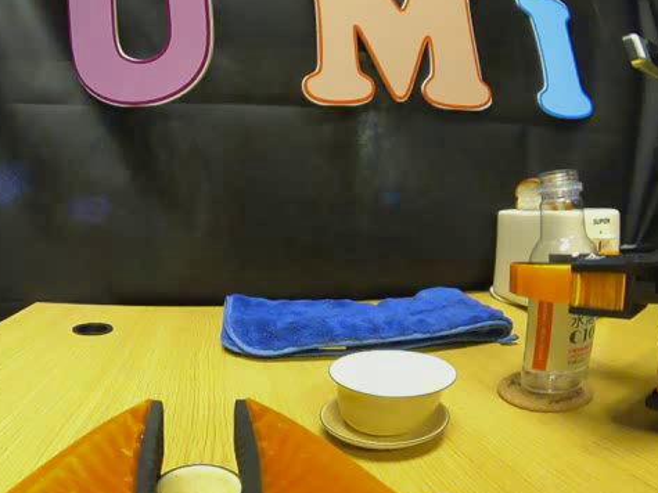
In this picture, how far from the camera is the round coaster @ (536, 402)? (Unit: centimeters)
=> roughly 32.6 cm
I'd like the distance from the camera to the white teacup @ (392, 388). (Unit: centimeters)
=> roughly 27.9 cm
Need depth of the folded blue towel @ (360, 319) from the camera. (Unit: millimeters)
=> roughly 486 mm
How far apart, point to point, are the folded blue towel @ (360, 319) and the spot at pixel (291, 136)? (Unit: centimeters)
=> roughly 31.7 cm
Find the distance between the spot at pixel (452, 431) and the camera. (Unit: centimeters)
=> roughly 30.0 cm
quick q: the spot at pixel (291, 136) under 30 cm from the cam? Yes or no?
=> no
